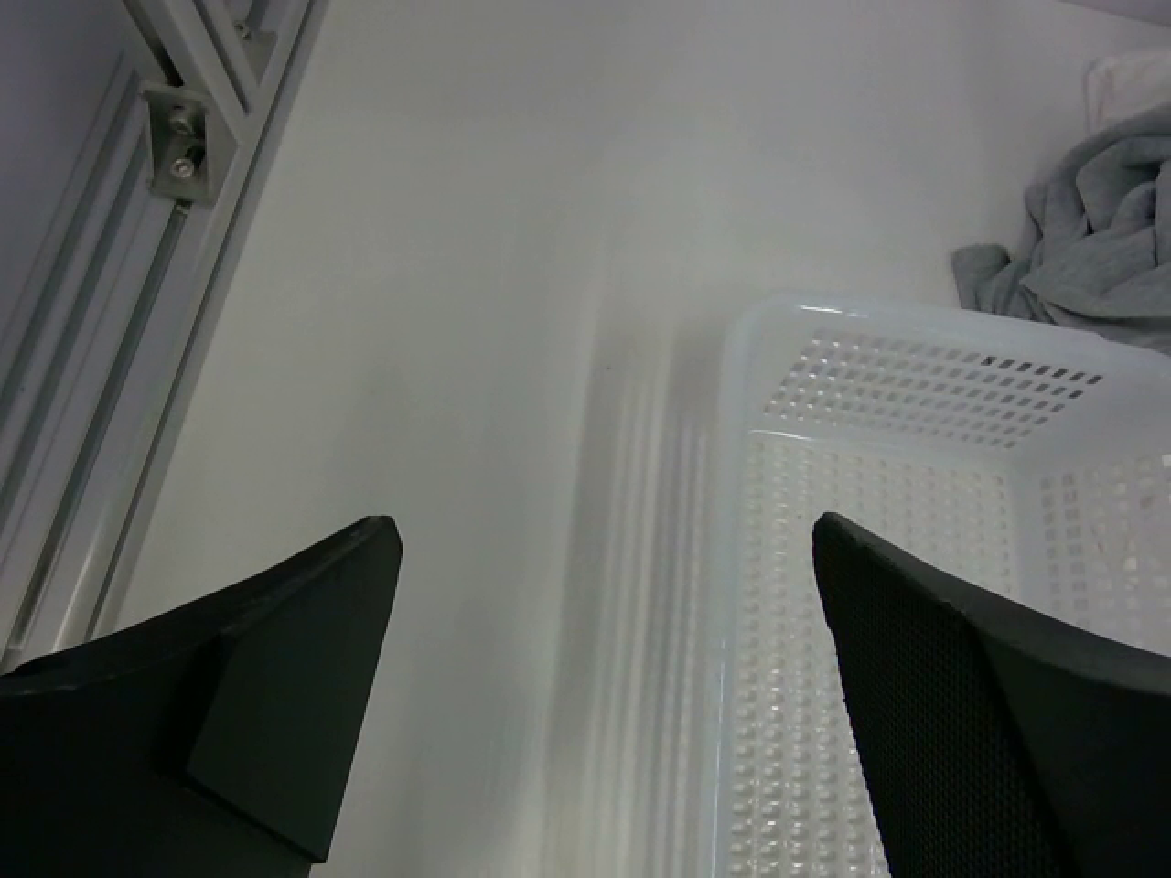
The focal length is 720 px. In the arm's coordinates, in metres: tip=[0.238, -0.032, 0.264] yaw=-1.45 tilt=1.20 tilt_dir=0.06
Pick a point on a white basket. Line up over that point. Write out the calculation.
White basket: at (998, 447)
Going straight down, the gripper lands at: (528, 621)
Gap right in the image ≈ 0.281 m
Gap up in the image ≈ 0.106 m
Image right, in the arm's axes = (cos(yaw), sin(yaw)) = (cos(-1.45), sin(-1.45)) = (0.121, -0.993)
Image up, in the arm's axes = (-sin(yaw), cos(yaw)) = (0.993, 0.121)
Move = gap right · image right + gap up · image up = 0.281 · (0.121, -0.993) + 0.106 · (0.993, 0.121) = (0.139, -0.266) m
Goal = tip + move = (0.238, -0.032) + (0.139, -0.266) = (0.377, -0.298) m
Length of the move = √(0.139² + (-0.266)²) = 0.300 m
Lined up to begin with (within 0.02 m)? 0.300 ≥ 0.02, so no
